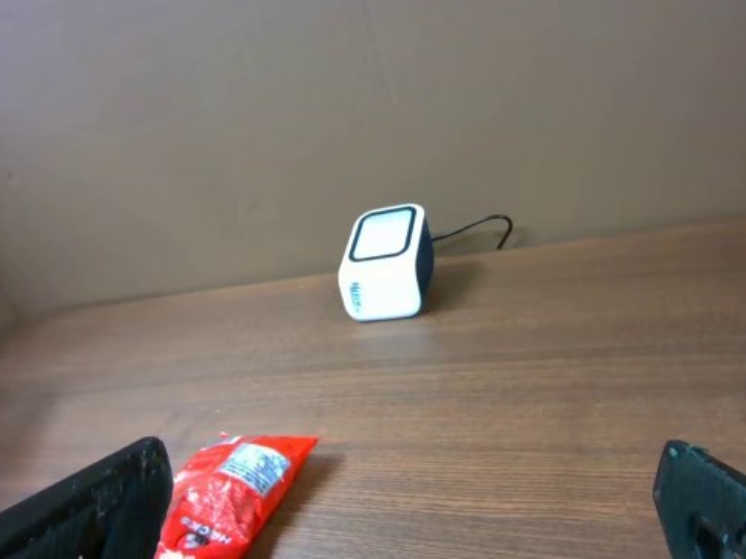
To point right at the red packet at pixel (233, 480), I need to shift 11.8 centimetres left and 18.4 centimetres down.
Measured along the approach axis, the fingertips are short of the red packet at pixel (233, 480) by 16.9 centimetres.
